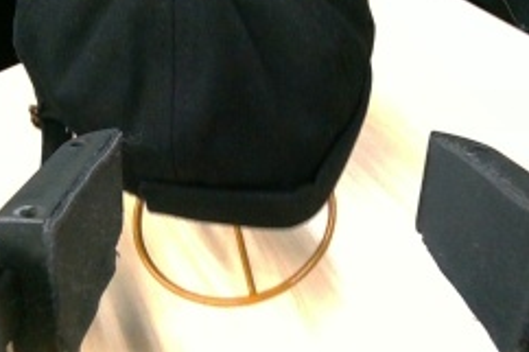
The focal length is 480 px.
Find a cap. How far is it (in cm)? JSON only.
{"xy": [200, 27], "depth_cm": 17.1}
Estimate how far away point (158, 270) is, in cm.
34.8
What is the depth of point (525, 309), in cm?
7.0
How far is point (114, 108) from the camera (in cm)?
18.7
